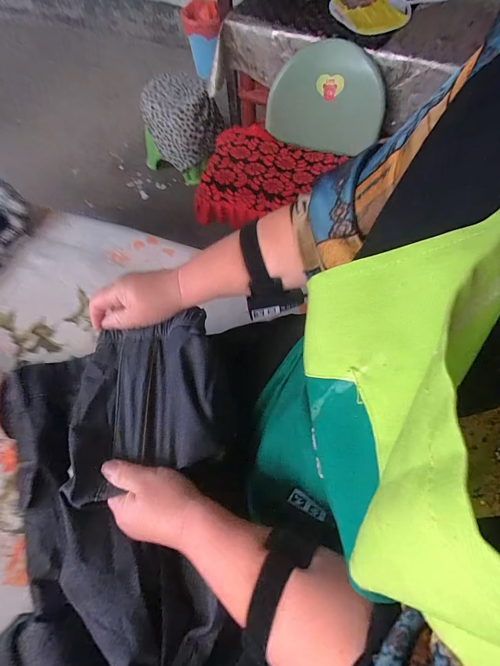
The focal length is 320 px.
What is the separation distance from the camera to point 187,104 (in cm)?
113.0

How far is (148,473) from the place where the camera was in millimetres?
300

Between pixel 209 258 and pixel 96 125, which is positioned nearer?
pixel 209 258

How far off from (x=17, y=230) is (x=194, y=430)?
1.931 ft

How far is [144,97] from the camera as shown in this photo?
115.1 cm

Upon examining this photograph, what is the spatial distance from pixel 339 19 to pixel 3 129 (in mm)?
1587

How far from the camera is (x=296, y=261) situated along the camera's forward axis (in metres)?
0.31

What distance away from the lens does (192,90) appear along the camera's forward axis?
1.15 metres

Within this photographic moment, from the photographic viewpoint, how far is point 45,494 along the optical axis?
376 mm

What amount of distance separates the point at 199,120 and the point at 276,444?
1.27 m

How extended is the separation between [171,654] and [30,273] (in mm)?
620

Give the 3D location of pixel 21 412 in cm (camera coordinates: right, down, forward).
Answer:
(-27.8, 9.6, 39.3)

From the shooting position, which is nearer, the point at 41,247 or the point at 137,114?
the point at 41,247

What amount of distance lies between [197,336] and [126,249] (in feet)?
1.30

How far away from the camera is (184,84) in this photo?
1.16m

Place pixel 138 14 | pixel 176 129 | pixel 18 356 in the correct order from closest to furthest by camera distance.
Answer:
pixel 18 356
pixel 176 129
pixel 138 14

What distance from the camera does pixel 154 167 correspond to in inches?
53.01

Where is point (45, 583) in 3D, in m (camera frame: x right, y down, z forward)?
(-0.234, 0.287, 0.373)

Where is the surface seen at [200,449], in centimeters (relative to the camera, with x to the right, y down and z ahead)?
(-4.9, 11.4, 31.8)

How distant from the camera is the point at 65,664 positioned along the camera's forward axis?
31.7 cm

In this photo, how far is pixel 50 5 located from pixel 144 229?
151.5 centimetres

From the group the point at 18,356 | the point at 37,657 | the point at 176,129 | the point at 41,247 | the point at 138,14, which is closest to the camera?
the point at 37,657

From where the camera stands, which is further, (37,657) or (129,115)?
(129,115)
